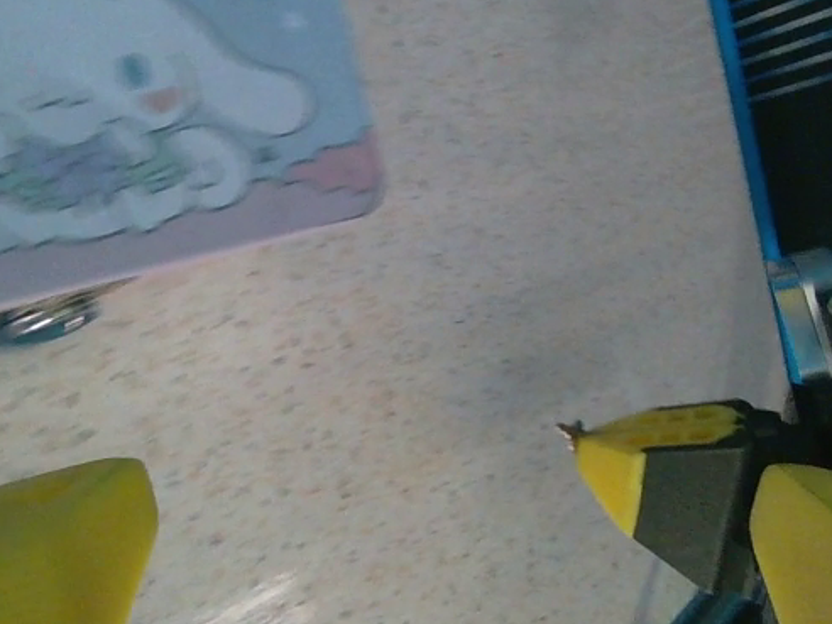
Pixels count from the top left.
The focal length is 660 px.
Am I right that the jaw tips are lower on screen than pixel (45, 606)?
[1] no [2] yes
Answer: [1]
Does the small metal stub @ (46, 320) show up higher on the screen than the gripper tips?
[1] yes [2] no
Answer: [1]
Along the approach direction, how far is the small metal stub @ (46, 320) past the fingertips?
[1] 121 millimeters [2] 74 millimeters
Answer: [2]
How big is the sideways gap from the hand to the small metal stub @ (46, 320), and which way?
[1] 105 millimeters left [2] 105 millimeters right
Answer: [1]
